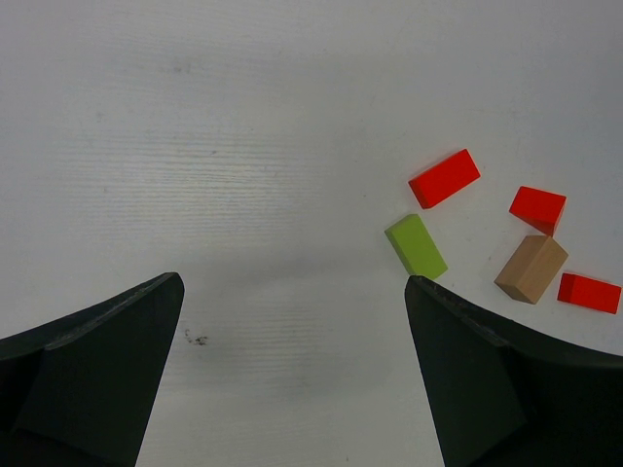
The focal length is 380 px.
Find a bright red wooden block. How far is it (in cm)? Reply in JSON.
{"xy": [444, 178], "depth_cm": 28.4}
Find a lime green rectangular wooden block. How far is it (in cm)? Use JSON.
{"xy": [416, 245], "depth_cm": 28.1}
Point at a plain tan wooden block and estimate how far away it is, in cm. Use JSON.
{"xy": [531, 269], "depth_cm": 29.0}
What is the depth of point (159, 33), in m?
0.253
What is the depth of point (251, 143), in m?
0.267
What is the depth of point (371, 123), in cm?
28.5
